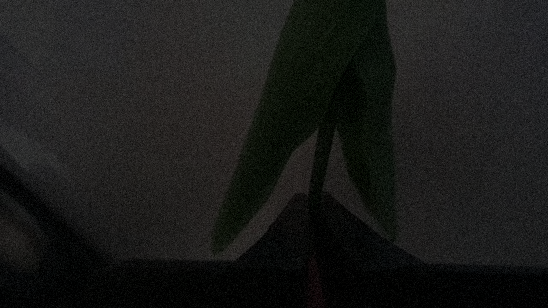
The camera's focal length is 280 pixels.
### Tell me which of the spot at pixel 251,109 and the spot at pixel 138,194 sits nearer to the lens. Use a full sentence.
Between the spot at pixel 251,109 and the spot at pixel 138,194, the one more in the foreground is the spot at pixel 251,109.

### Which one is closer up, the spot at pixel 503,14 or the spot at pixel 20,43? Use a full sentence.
The spot at pixel 503,14 and the spot at pixel 20,43 differ in depth, and the closer of them is the spot at pixel 503,14.

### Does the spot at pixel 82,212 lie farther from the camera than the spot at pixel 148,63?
yes

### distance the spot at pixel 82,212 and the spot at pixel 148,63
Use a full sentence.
The distance separating the spot at pixel 82,212 and the spot at pixel 148,63 is roughly 14.8 cm.

